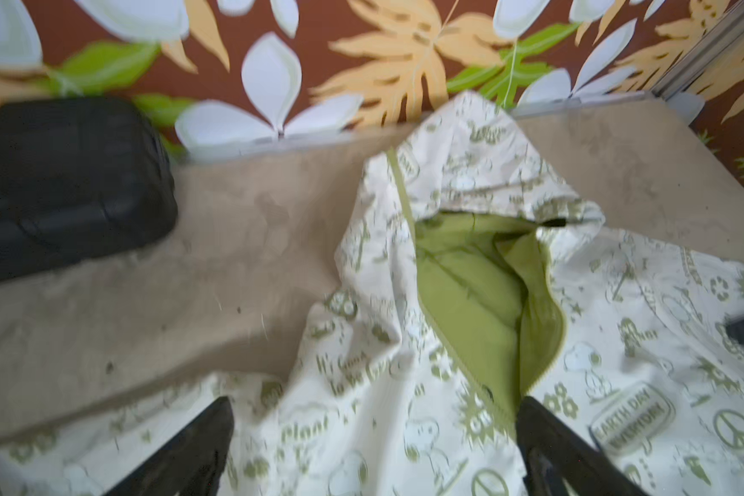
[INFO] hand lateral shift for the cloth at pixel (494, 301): right 0.13 m
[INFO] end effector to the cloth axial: 0.19 m
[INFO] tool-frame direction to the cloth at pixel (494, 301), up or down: down
